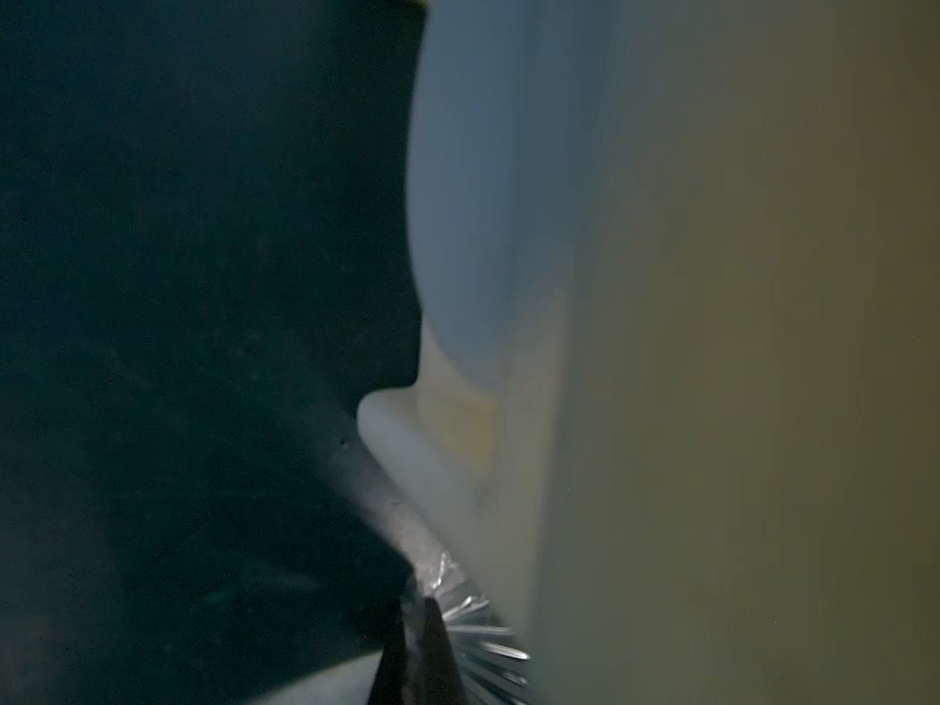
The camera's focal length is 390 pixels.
The lateral correction needed for the plastic wrap at (470, 617) is to the right.
